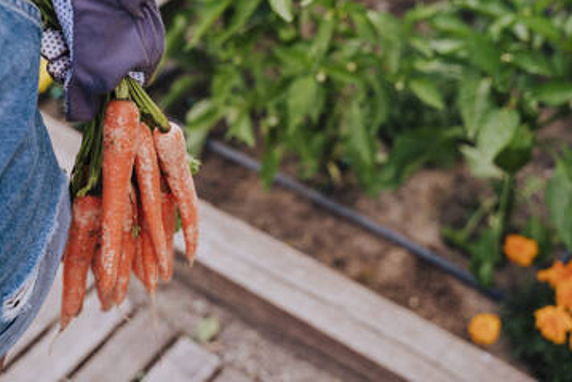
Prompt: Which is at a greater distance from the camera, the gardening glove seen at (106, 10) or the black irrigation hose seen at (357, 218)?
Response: the black irrigation hose

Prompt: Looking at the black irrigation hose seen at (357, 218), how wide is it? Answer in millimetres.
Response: 16 mm

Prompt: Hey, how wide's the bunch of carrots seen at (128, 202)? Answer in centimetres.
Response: 11.3 cm

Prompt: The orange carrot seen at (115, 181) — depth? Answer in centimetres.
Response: 75.3 cm

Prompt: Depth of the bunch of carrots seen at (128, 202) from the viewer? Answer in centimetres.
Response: 77.2 cm

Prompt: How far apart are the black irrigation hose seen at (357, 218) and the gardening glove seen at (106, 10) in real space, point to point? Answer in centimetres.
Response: 66.3 cm

